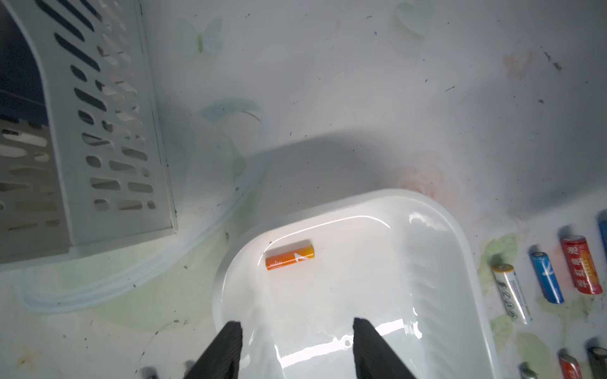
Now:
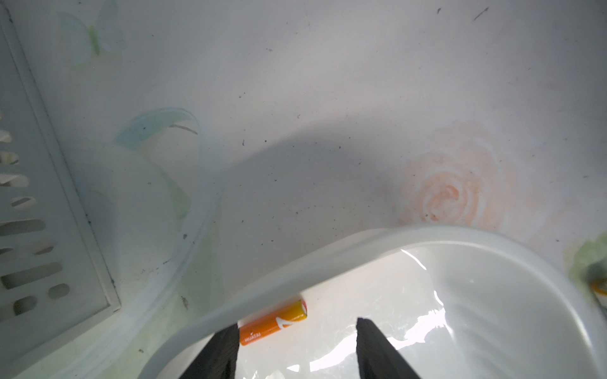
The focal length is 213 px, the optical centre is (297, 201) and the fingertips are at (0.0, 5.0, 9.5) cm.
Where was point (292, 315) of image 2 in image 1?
[305, 253]
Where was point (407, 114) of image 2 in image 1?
[398, 138]
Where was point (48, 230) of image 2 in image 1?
[148, 162]
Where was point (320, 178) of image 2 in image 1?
[337, 167]
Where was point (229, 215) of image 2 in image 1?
[271, 180]
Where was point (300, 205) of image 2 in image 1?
[322, 183]
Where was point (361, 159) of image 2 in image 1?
[366, 161]
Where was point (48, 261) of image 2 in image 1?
[147, 183]
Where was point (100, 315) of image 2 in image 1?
[165, 231]
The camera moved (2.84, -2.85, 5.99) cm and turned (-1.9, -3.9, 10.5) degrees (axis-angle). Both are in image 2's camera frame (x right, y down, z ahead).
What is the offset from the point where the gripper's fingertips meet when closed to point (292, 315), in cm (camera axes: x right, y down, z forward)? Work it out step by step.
In image 1: (305, 253)
Lens distortion: small
With the camera's turn undone = (305, 253) rotated by (1.9, 3.9, -10.5) degrees = (328, 242)
Disparity in y = 242 - 315 = -73 px
Pixels from centre = 242 - 201 = 41 px
Depth = (focal length · move down - pixels from centre · move ahead) / disparity = (213 · (-2.85) - 41 · 5.99) / (-73) = (-607.05 - 245.59) / (-73) = -852.64 / (-73) = 11.7 cm
Right of the camera ≈ -0.3 cm
Down from the camera ≈ 5.9 cm
Offset = (right, down, depth) - fingertips = (-0.3, 5.9, 11.7) - (0.0, 5.0, 9.5) = (-0.3, 0.9, 2.2) cm
Would closing now pinch that exact spot? no
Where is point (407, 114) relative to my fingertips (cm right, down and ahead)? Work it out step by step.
In image 1: (398, 138)
Lens distortion: small
With the camera's turn undone = (398, 138) rotated by (1.9, 3.9, -10.5) degrees = (403, 108)
Disparity in y = 108 - 114 = -6 px, too small to triangulate
Estimated depth ≈ 12.0 cm
Right of the camera ≈ 6.2 cm
Down from the camera ≈ -4.6 cm
Offset = (right, down, depth) - fingertips = (6.2, -4.6, 12.0) - (0.0, 5.0, 9.5) = (6.2, -9.6, 2.5) cm
Would closing now pinch that exact spot? no
